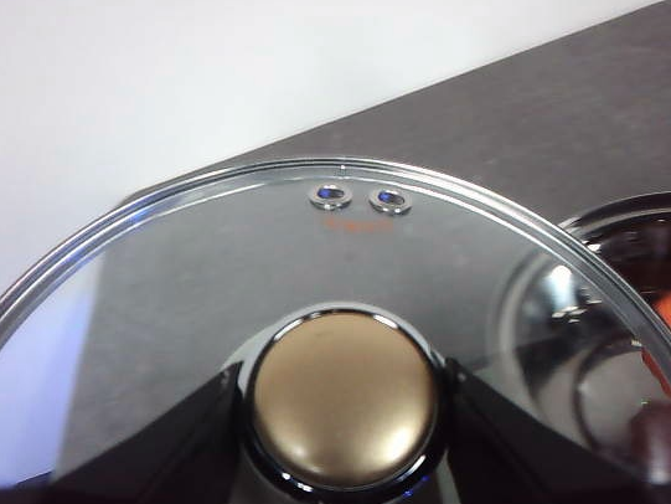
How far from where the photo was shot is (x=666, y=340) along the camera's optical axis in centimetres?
16.4

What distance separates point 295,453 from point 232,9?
71.5 cm

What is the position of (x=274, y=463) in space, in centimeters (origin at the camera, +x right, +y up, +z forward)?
(-1.1, -3.8, 10.1)

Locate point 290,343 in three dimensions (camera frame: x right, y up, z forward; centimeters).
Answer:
(-0.9, -1.9, 11.4)

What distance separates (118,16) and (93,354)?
1.325ft

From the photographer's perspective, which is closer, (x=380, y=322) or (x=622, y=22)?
(x=380, y=322)

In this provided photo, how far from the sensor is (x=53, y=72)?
0.72 meters

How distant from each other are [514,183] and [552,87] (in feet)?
0.64

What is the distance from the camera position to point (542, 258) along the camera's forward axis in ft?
0.61

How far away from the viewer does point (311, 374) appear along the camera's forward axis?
0.360 feet

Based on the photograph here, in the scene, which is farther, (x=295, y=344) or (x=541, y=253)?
(x=541, y=253)

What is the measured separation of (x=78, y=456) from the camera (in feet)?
2.05

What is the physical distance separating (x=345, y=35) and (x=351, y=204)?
641mm

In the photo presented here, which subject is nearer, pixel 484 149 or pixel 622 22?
pixel 484 149

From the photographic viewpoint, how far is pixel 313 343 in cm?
11.4

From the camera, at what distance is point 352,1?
738mm

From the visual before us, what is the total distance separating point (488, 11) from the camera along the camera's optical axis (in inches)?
30.19

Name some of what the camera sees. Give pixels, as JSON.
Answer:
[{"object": "lid", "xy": [308, 289]}]
